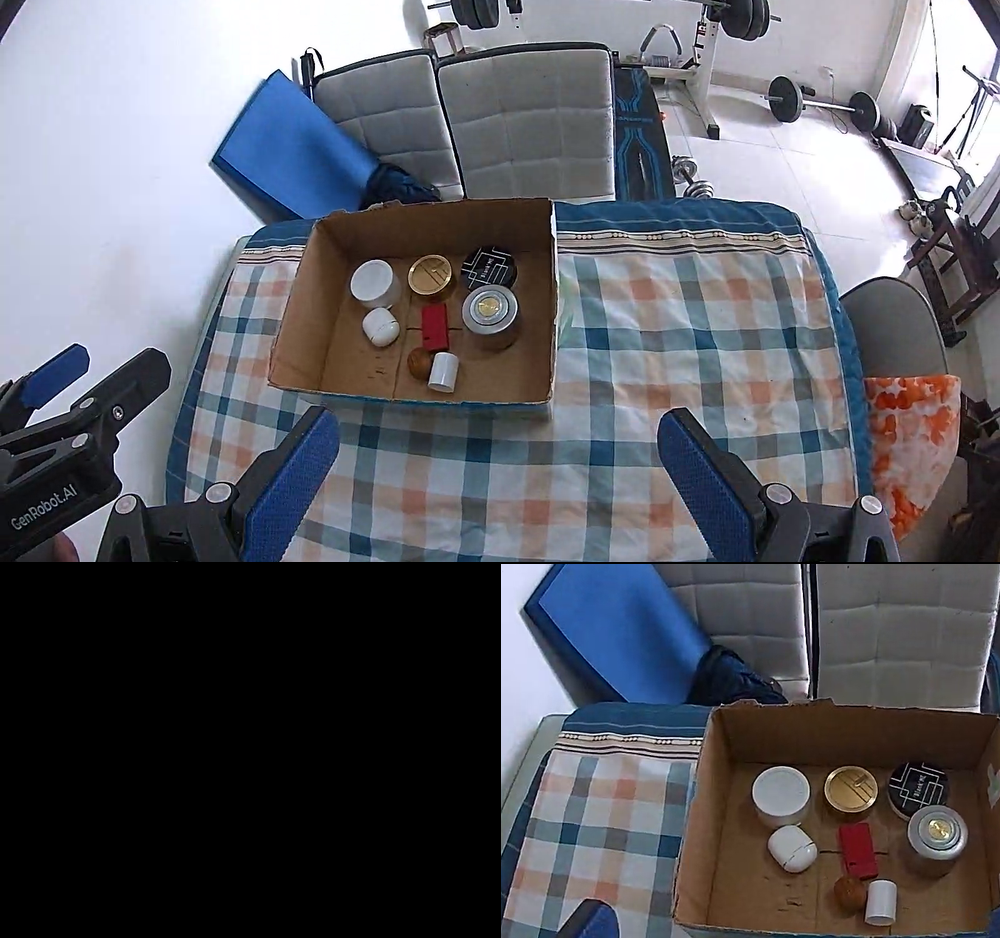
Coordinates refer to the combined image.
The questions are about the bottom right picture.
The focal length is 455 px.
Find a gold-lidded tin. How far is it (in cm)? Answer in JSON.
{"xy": [852, 790], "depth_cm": 51.7}
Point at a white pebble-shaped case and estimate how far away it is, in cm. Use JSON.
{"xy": [792, 848], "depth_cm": 48.2}
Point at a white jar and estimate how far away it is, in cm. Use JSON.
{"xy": [781, 794], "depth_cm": 50.1}
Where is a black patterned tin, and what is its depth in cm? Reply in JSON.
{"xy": [919, 787], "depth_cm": 50.9}
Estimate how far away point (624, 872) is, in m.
0.493
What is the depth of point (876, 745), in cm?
52.8
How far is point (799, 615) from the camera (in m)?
0.951
